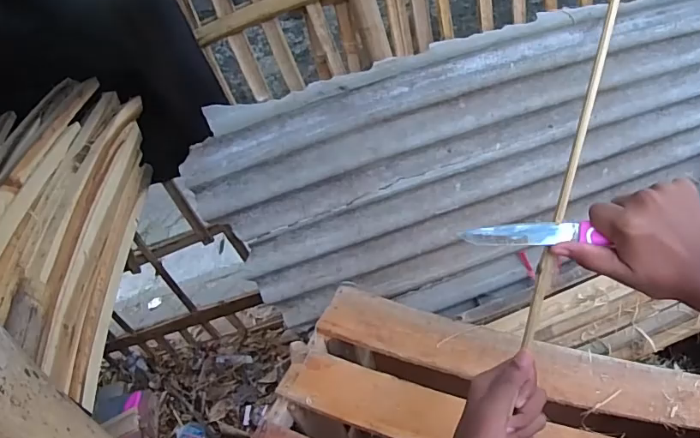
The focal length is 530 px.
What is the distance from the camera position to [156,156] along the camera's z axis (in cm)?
111.6

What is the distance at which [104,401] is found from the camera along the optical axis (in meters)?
0.663

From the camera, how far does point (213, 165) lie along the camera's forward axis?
3.209ft

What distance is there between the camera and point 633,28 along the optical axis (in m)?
0.843

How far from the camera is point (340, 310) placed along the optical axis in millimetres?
756

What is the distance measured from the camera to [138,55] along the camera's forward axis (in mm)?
924

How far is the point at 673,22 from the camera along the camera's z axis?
829 mm

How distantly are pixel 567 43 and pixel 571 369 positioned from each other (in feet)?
1.932

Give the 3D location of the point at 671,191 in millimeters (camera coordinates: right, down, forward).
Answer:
(227, -18, 325)

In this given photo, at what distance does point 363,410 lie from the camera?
2.075 ft

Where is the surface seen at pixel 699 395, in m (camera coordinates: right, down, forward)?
(0.447, 0.249, 0.561)

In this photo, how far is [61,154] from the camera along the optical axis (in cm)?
79.3

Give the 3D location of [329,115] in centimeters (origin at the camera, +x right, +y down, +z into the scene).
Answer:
(-4.1, -18.5, 94.5)
